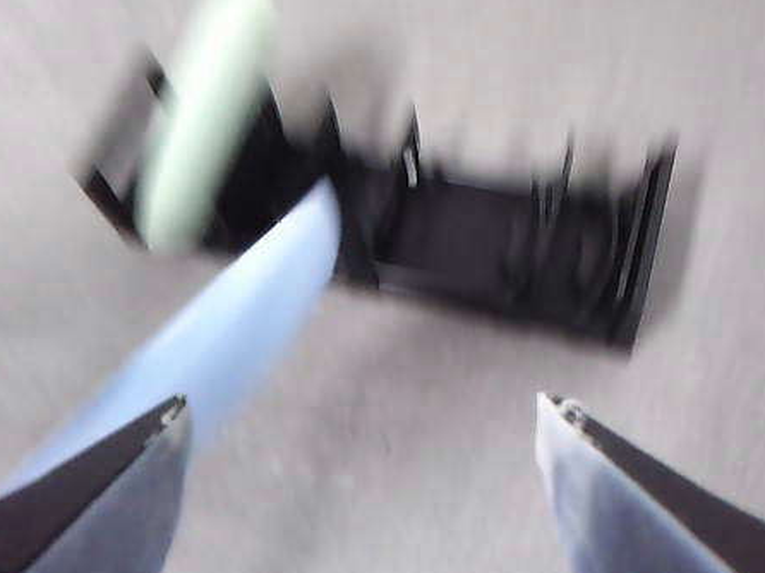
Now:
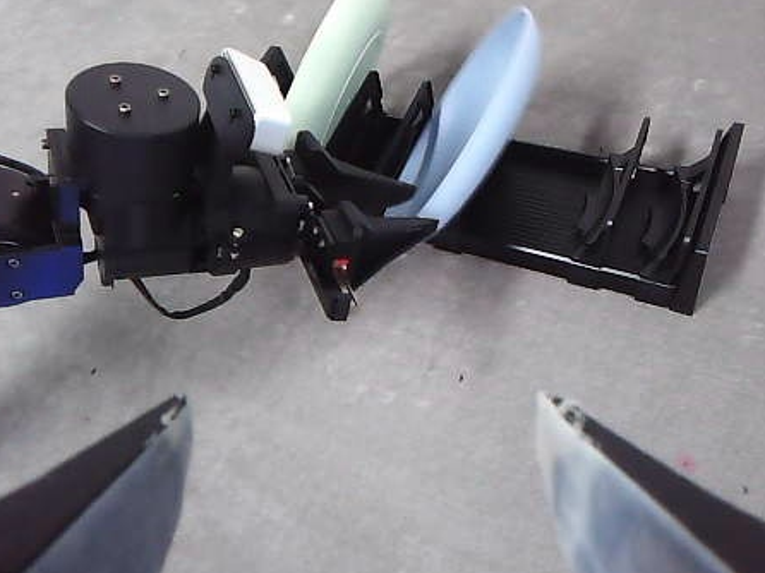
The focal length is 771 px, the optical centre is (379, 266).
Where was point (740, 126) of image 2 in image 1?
[672, 146]
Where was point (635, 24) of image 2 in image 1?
[552, 19]
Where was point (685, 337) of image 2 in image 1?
[624, 384]
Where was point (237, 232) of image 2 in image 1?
moved
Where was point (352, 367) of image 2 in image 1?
[266, 443]
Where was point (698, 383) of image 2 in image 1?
[641, 438]
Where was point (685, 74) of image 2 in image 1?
[608, 76]
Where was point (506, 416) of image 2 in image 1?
[438, 490]
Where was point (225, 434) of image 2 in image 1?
hidden
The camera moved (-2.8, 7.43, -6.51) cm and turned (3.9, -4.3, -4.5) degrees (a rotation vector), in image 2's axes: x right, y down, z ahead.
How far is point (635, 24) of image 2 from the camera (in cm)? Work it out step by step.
In image 1: (552, 19)
Lens distortion: small
Without the rotation = (552, 19) rotated by (-3.9, 4.3, 4.5) degrees = (627, 88)
Parallax in y = 88 − 24 = 64 px
Pixels from centre = 88 − 266 = -178 px
Depth = (focal length × move down − pixels from centre × move ahead) / parallax = (771 × 7.43 − (-178) × (-6.51)) / 64 = (5728.53 − 1158.78) / 64 = 4569.75 / 64 = 71.4 cm
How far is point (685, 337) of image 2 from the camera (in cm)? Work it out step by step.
In image 1: (624, 384)
Lens distortion: small
Without the rotation = (624, 384) rotated by (-3.9, 4.3, 4.5) degrees = (681, 464)
Parallax in y = 464 − 337 = 127 px
Pixels from centre = 464 − 266 = 198 px
Depth = (focal length × move down − pixels from centre × move ahead) / parallax = (771 × 7.43 − 198 × (-6.51)) / 127 = (5728.53 − (-1288.98)) / 127 = 7017.51 / 127 = 55.3 cm
